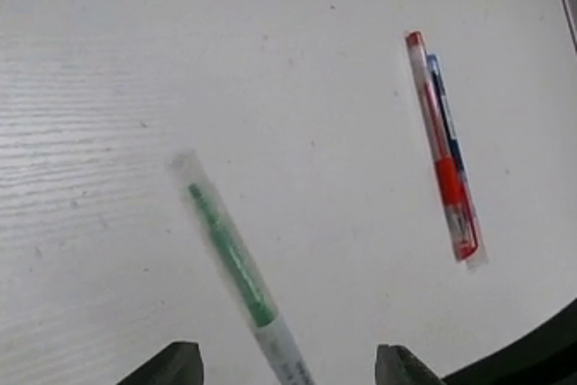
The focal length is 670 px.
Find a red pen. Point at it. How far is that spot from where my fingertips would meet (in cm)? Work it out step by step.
Where the fingertips would meet: at (286, 356), depth ≈ 14.9 cm
Red pen: at (451, 187), depth ≈ 42.7 cm
Forward = object depth - fingertip depth = 42.7 - 14.9 = 27.8 cm
Right of the fingertips ≈ 9.4 cm
Down from the fingertips ≈ -7.7 cm
Distance = sqrt(forward^2 + right^2 + down^2) = sqrt(27.8^2 + 9.4^2 + (-7.7)^2) = 30.3 cm
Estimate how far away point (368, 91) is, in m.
0.396
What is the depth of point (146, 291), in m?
0.278
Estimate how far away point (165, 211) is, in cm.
28.9
